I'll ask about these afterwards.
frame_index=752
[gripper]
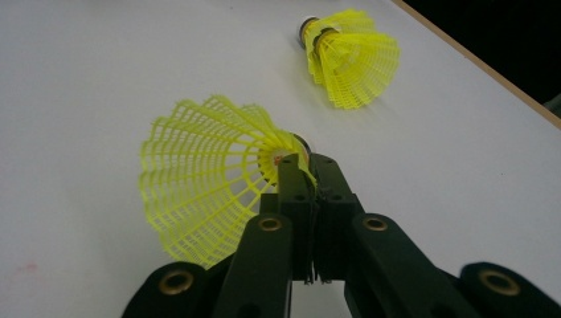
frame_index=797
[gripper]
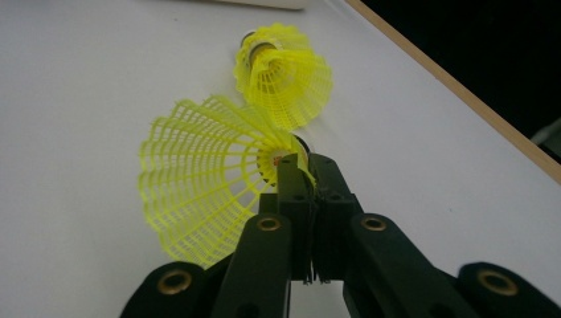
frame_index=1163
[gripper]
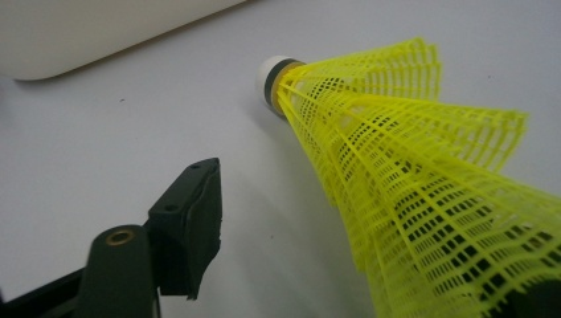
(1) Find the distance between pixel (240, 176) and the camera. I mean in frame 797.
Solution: 16.5 cm
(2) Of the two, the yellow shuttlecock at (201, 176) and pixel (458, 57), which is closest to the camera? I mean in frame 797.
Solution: the yellow shuttlecock at (201, 176)
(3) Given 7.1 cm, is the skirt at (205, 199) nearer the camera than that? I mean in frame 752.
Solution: no
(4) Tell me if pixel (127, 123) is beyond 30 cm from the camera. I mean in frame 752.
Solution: no
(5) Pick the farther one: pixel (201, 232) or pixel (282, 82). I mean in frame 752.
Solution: pixel (282, 82)
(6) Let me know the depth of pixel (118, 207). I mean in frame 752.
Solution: 13.9 cm
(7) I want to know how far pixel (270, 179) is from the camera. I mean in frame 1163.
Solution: 13.1 cm
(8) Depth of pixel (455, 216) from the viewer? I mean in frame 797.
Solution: 21.8 cm
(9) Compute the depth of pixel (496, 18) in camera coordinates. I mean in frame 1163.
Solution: 19.8 cm
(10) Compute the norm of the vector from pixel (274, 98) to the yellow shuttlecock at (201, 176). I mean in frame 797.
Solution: 11.5 cm
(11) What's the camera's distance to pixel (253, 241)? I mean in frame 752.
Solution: 6.4 cm
